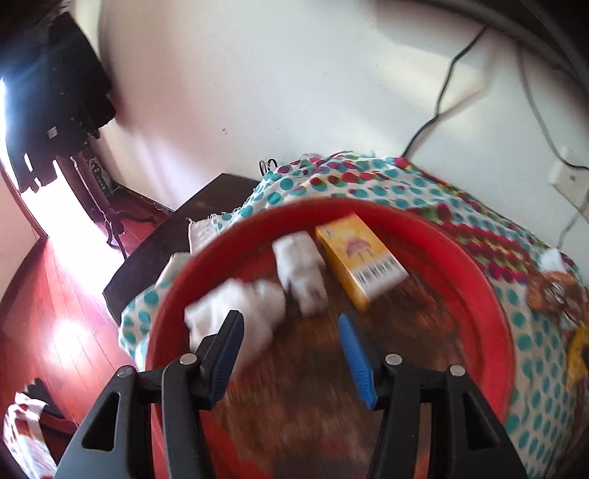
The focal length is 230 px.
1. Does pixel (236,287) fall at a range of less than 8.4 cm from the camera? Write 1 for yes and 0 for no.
0
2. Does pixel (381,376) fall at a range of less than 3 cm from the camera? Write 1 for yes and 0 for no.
0
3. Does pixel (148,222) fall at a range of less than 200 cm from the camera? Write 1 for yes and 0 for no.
1
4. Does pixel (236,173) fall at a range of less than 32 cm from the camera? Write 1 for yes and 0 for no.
0
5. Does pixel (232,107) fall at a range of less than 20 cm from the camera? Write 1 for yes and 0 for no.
0
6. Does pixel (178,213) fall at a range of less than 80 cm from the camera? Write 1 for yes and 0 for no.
1
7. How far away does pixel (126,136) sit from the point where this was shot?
81.2 cm, roughly.
